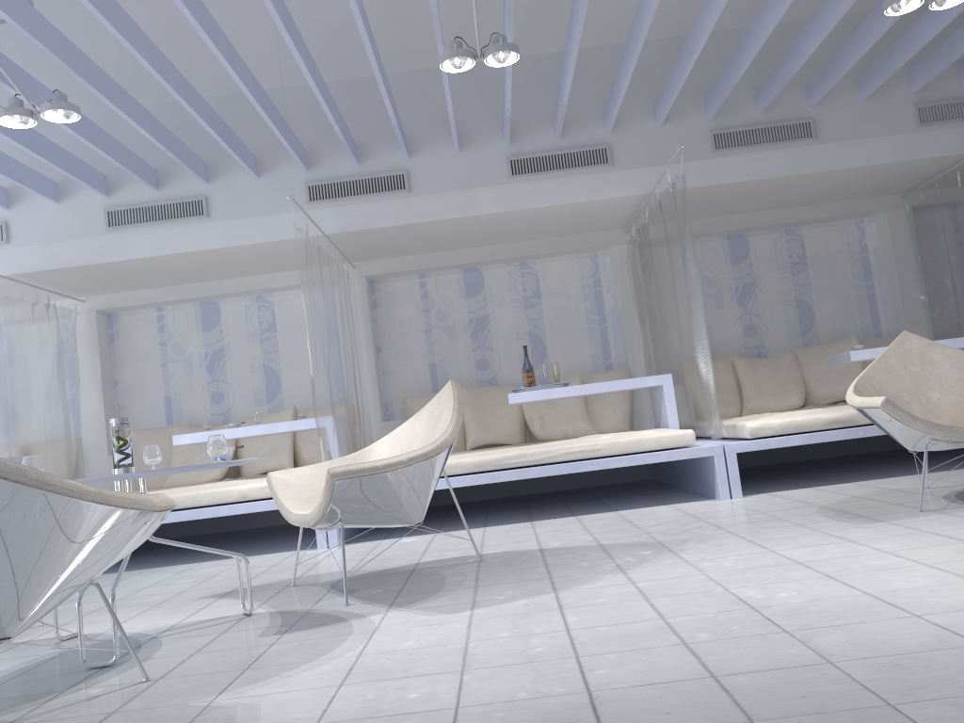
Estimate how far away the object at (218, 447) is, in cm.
274.5
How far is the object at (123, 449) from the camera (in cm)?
277.6
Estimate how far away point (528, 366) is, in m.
5.584
